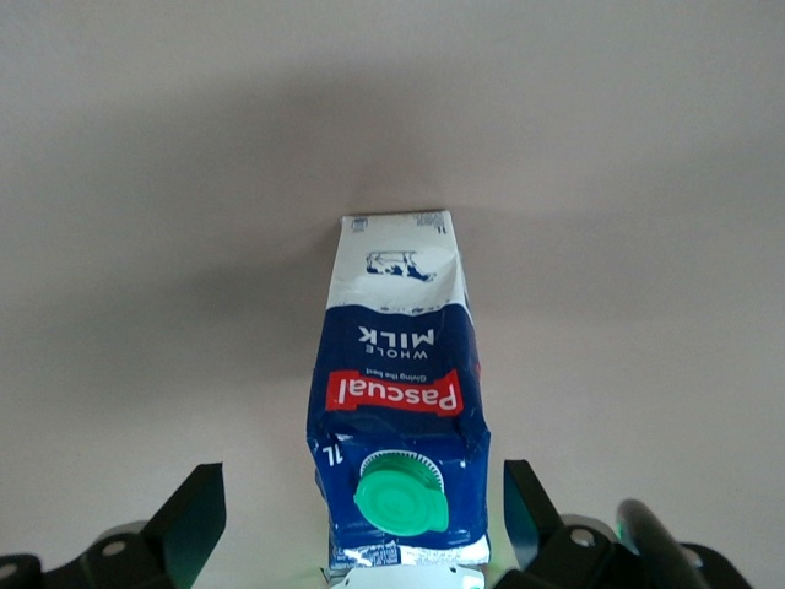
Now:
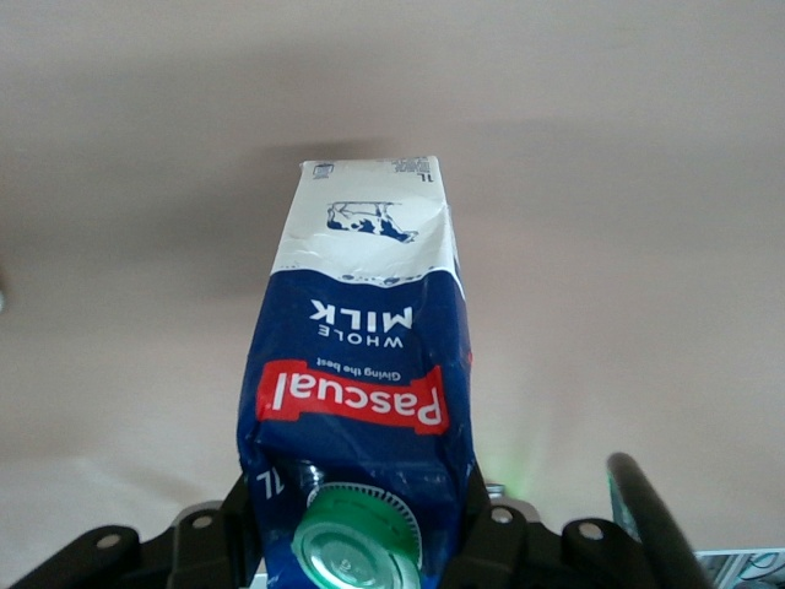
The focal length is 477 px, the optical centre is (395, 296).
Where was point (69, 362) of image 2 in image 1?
out of view
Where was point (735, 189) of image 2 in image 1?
[685, 197]
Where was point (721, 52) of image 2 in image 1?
[632, 32]
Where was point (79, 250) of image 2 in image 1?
out of view
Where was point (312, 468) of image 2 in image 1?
moved
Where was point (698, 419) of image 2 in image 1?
[694, 464]
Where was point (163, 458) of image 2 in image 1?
hidden
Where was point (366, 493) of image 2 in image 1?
moved
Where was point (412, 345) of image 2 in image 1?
moved
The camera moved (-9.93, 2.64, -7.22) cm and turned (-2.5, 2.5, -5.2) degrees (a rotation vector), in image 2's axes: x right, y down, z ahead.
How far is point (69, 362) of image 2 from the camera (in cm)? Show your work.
In image 1: out of view, so can't triangulate
Depth ≈ 51.7 cm
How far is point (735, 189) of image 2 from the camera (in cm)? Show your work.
In image 1: (685, 197)
Lens distortion: small
With the camera's turn undone = (685, 197) rotated by (2.5, -2.5, 5.2) degrees = (668, 203)
Disparity in x = 668 - 735 = -67 px
Pixels from centre = 668 - 395 = 273 px
Depth = (focal length × move right - pixels from centre × move ahead) / disparity = (477 × (-9.93) - 273 × (-7.22)) / (-67) = (-4736.61 - (-1971.06)) / (-67) = -2765.55 / (-67) = 41.3 cm
